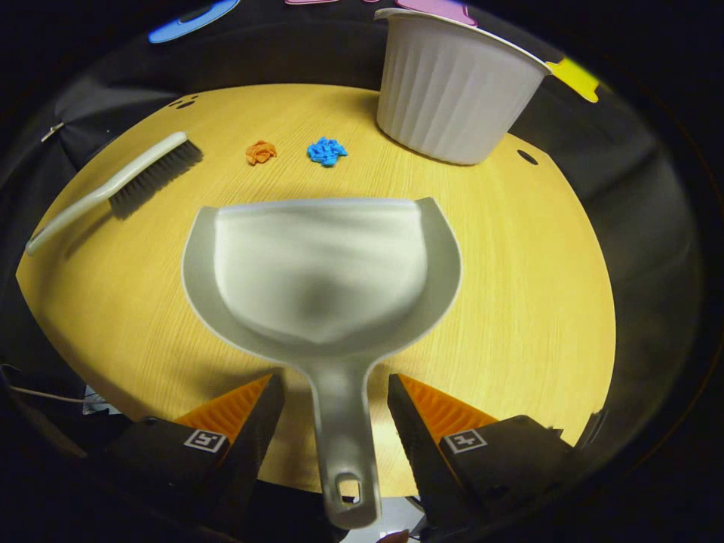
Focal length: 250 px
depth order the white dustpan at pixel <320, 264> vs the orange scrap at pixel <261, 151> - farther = orange scrap
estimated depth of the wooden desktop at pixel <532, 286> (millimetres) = 208
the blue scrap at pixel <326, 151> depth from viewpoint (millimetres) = 230
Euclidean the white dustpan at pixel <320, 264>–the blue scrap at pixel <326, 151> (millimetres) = 150
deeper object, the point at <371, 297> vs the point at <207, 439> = point at <371, 297>
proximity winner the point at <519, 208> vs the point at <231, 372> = point at <231, 372>
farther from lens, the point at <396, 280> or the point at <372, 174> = point at <372, 174>
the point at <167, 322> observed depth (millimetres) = 140
